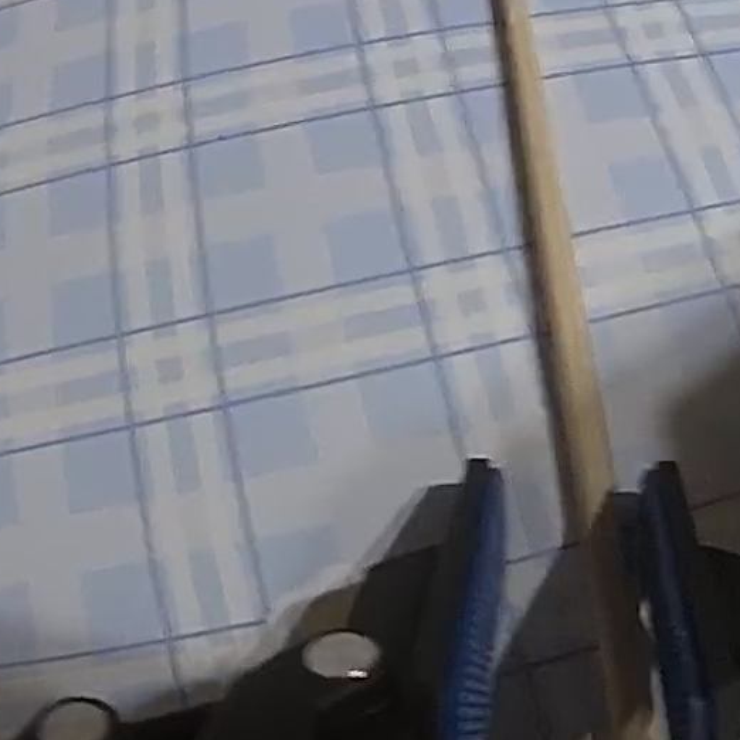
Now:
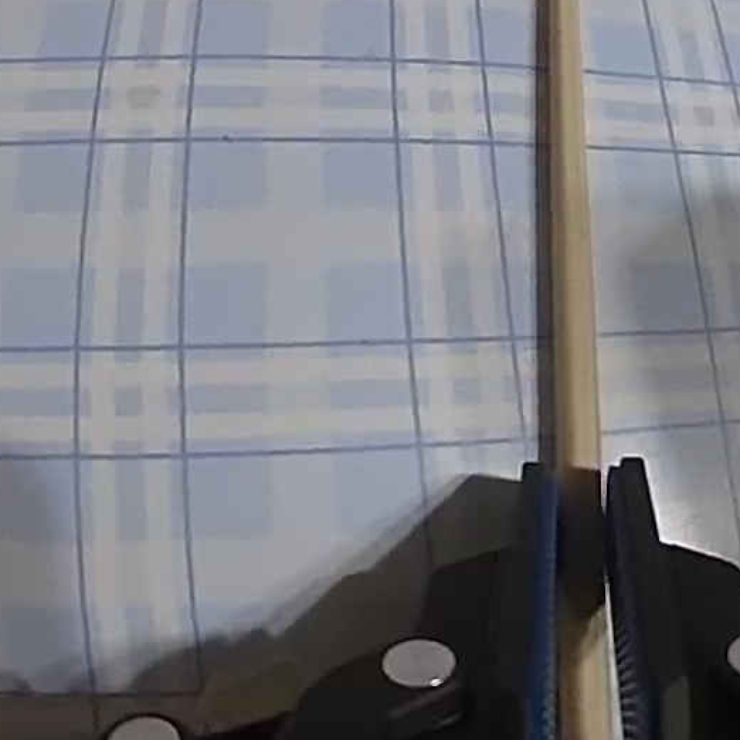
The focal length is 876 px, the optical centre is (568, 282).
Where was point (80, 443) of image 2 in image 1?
[132, 412]
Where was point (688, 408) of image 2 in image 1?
[685, 282]
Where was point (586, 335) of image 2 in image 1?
[564, 242]
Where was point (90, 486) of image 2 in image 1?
[146, 449]
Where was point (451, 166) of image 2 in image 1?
[425, 118]
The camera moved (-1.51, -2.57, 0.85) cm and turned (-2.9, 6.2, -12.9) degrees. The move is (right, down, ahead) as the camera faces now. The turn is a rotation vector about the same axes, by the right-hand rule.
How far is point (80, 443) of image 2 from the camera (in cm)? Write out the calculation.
Match in image 1: (132, 412)
Lens distortion: too large to triangulate
Depth ≈ 10.9 cm
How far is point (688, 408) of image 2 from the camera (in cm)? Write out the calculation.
Match in image 1: (685, 282)
Lens distortion: small
Without the rotation = (685, 282) rotated by (2.9, -6.2, 12.9) degrees = (592, 253)
Shift in y = 253 - 408 = -155 px
Pixels from centre = 253 - 282 = -29 px
Depth = (focal length × move down - pixels from centre × move ahead) / shift = (876 × (-2.57) - (-29) × 0.85) / (-155) = (-2251.32 - (-24.65)) / (-155) = -2226.67 / (-155) = 14.4 cm
